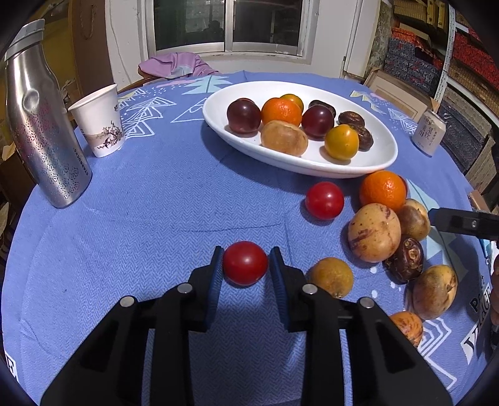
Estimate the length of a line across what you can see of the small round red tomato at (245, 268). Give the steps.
True size: about 2.8 cm
Edges: (245, 240), (245, 286)
Size in pixels = 286 - 240 = 46 px
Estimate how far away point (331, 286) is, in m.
0.10
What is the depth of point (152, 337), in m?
0.09
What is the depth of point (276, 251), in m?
0.11
